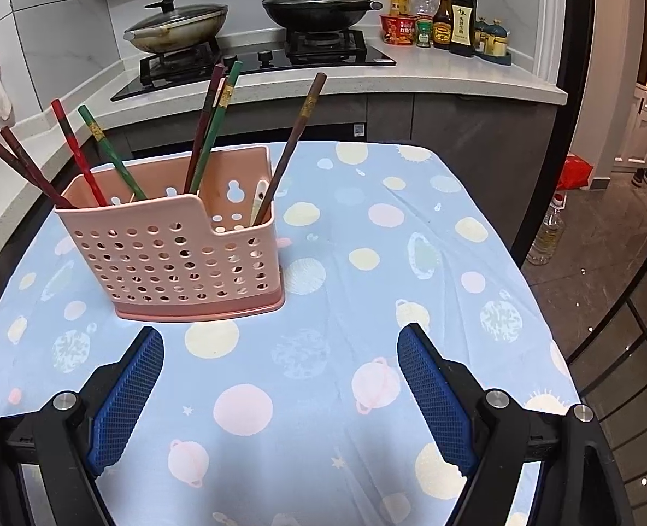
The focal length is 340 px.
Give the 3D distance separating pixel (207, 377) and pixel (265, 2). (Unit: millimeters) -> Roughly 979 millimeters
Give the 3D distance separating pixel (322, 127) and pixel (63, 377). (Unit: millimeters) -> Roughly 727 millimeters
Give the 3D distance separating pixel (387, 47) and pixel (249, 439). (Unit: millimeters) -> Roughly 1141 millimeters
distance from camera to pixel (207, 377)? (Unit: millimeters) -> Roughly 276 millimeters
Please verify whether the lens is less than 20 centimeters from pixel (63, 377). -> Nope
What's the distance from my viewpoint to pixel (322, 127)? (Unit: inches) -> Roughly 30.2 inches
